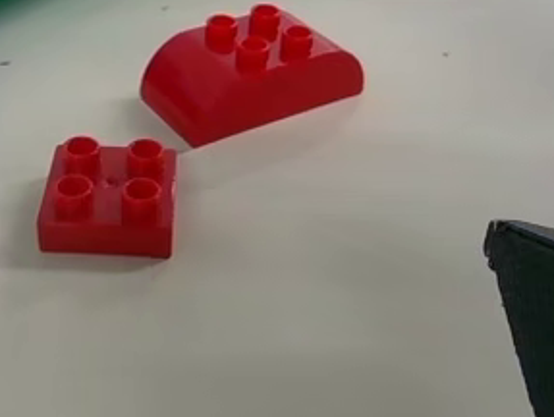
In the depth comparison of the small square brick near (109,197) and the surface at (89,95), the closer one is the small square brick near (109,197).
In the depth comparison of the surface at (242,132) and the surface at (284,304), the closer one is the surface at (284,304).
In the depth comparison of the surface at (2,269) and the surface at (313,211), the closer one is the surface at (2,269).
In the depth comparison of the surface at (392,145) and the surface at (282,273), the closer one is the surface at (282,273).
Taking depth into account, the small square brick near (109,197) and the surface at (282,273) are 4.5 centimeters apart.
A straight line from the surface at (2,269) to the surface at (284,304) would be 6.5 centimeters long.
